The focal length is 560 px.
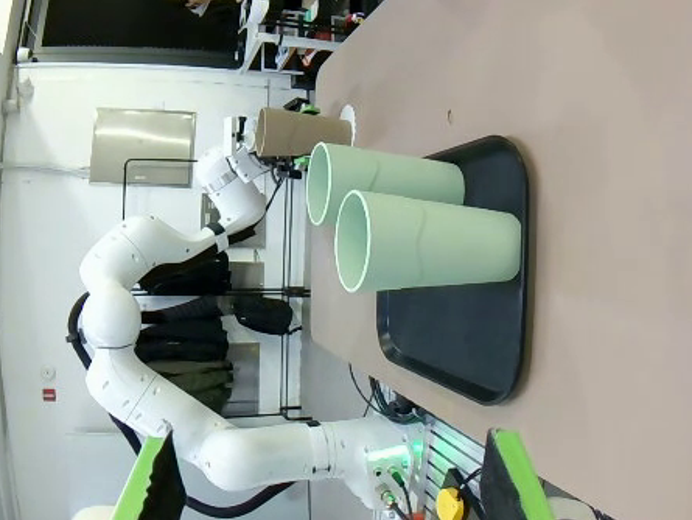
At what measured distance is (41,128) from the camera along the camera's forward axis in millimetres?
3828

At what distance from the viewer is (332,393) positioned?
147.82 inches

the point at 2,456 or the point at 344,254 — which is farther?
the point at 2,456

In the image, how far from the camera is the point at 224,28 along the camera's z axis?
436.7cm

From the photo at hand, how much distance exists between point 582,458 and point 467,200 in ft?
0.980

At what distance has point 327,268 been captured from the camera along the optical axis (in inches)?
43.05

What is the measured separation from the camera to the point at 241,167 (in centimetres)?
108.3

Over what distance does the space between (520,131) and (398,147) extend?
0.924 ft

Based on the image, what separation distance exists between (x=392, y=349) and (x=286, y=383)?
12.620 feet

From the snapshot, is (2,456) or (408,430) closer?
(408,430)

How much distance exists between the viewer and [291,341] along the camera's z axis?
4.489m

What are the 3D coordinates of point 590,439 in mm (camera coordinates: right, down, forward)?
(196, 140, 407)

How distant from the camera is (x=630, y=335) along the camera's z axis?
0.378 metres

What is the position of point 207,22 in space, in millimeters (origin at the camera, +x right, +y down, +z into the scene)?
(-1126, -1988, 4331)

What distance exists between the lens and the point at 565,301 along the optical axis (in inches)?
17.72

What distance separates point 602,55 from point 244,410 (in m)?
4.317

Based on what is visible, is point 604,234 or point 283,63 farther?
point 283,63

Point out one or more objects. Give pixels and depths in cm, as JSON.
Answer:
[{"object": "cups", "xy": [423, 240], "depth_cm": 46.0}]
